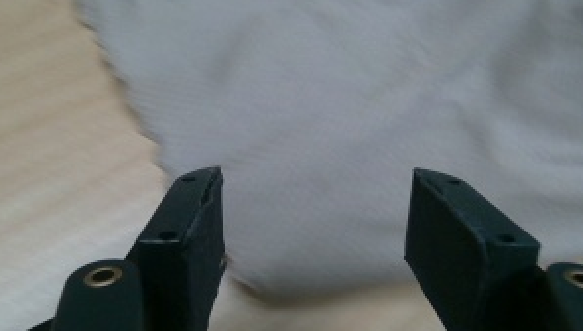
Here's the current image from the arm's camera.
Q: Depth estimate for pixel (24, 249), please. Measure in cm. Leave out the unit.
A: 13.1
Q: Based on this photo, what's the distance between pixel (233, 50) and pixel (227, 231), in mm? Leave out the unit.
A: 86
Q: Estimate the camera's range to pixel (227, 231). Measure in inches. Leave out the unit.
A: 5.6
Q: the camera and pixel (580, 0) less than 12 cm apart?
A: No.
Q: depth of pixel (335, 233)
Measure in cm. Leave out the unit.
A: 14.7
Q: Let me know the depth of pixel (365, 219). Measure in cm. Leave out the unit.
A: 15.1
